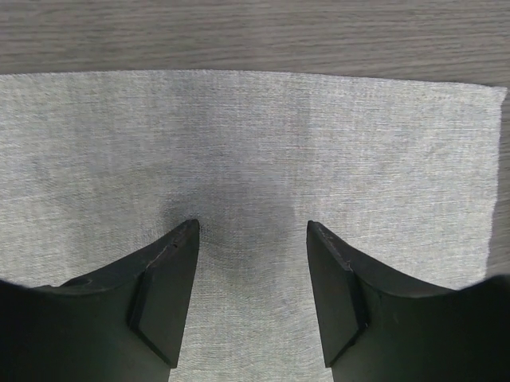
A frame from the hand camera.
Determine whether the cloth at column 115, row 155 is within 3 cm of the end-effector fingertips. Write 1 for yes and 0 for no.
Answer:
0
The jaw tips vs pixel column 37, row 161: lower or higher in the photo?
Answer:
lower
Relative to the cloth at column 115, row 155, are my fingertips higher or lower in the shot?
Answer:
lower
